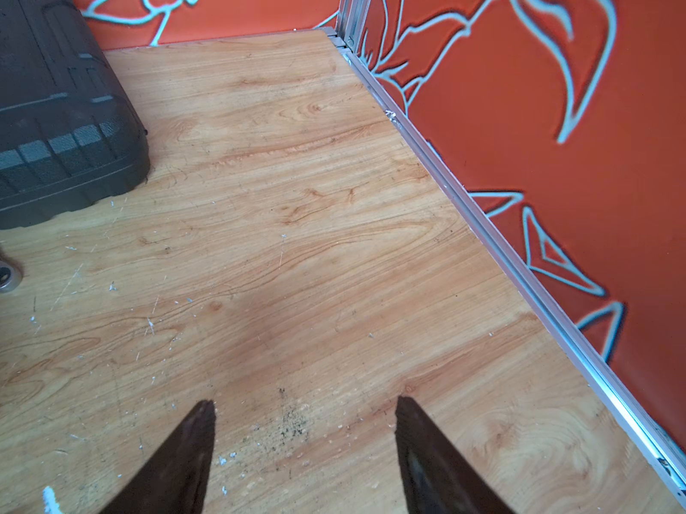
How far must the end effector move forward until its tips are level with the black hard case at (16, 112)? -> 6.2 in.
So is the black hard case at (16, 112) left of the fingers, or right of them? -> Left.
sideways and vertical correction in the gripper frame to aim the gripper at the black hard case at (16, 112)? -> Left by 8.2 in, then up by 3.1 in.
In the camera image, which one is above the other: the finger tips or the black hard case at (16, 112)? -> The black hard case at (16, 112).
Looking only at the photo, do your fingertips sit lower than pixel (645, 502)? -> No.
